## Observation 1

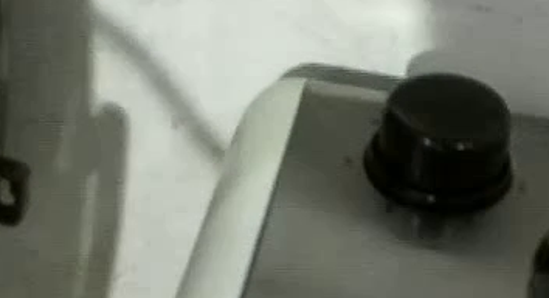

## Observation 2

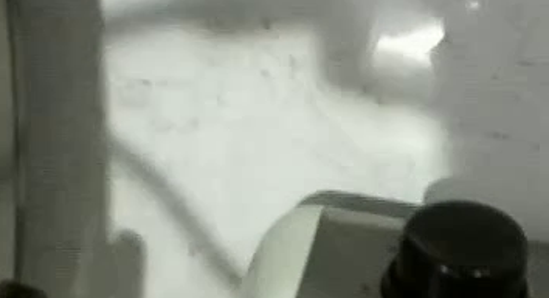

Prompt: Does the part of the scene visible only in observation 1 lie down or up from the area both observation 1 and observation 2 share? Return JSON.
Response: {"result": "down"}

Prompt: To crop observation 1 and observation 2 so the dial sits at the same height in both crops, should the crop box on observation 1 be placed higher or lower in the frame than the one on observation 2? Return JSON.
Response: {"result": "higher"}

